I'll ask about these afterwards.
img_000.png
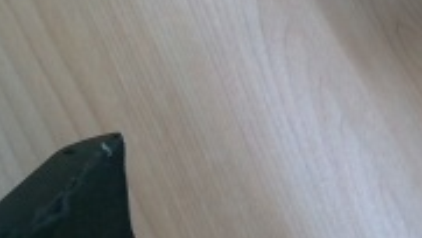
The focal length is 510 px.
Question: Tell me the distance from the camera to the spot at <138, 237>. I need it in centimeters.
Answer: ~23.0 centimetres

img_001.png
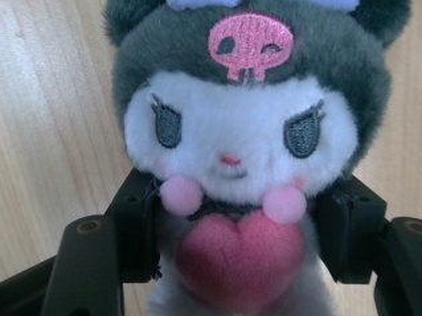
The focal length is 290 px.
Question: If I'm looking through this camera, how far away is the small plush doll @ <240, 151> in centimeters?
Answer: ~7.1 centimetres

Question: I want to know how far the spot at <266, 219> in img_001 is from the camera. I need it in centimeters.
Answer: ~7.4 centimetres

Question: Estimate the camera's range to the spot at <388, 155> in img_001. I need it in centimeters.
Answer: ~12.3 centimetres

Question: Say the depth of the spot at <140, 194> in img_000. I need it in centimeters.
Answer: ~23.4 centimetres

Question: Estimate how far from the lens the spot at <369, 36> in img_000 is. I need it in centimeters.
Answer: ~24.7 centimetres

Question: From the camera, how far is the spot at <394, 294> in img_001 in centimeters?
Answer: ~6.2 centimetres

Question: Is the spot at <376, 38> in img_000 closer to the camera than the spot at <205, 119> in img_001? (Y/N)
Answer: N

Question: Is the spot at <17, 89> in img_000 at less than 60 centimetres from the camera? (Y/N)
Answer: Y

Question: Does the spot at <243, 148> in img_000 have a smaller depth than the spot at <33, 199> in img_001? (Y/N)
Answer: N

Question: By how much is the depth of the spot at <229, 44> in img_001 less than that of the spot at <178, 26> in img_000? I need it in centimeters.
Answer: 18.7 centimetres

